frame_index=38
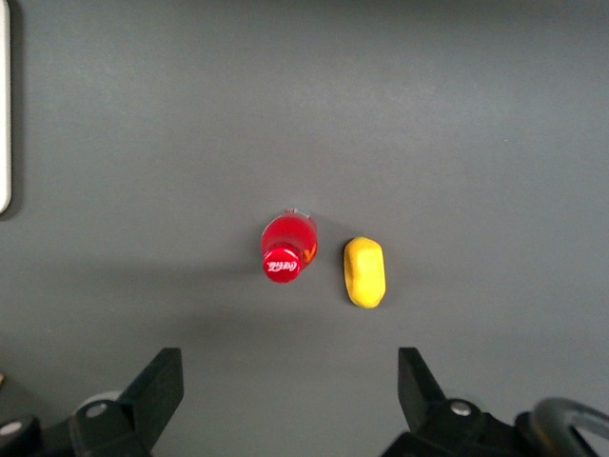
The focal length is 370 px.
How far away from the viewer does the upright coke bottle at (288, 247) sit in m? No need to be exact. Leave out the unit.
0.26
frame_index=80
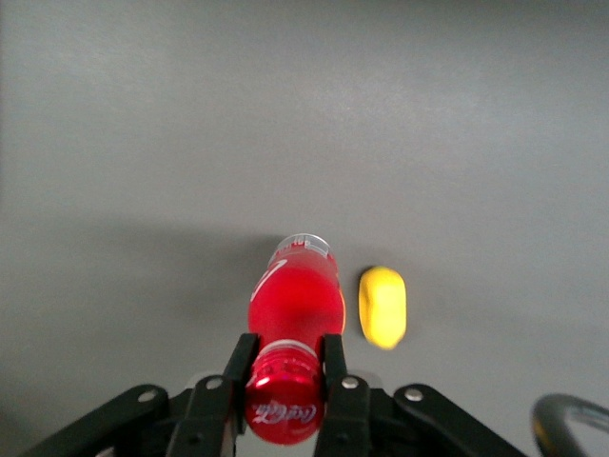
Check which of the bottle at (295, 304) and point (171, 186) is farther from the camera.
point (171, 186)
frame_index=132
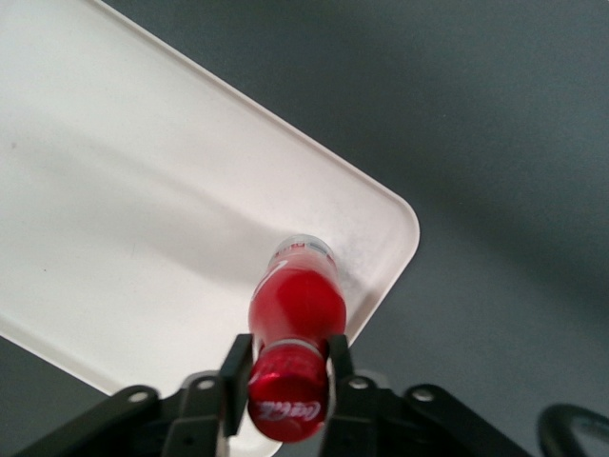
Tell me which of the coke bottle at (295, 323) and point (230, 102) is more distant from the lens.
point (230, 102)
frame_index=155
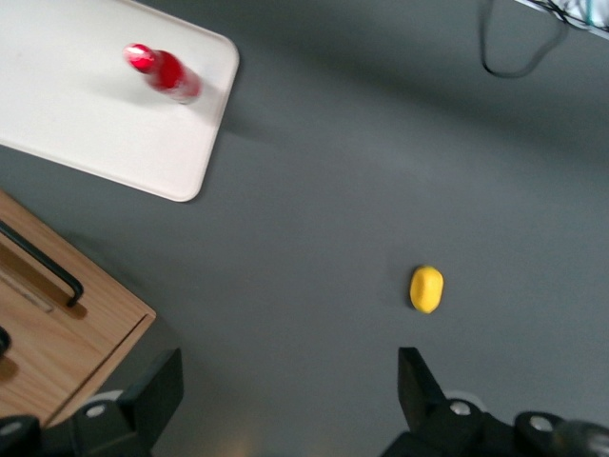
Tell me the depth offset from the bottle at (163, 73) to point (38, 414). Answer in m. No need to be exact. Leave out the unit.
-0.08
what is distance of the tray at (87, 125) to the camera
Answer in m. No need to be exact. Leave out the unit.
0.57
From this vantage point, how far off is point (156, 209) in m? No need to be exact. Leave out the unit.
0.60
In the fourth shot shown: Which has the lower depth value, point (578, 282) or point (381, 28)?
point (381, 28)
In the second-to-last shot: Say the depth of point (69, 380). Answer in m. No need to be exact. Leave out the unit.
0.31
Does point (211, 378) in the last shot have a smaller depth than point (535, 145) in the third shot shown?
No.
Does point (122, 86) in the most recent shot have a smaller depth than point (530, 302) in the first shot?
No.
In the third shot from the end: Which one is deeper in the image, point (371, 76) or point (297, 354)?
point (371, 76)
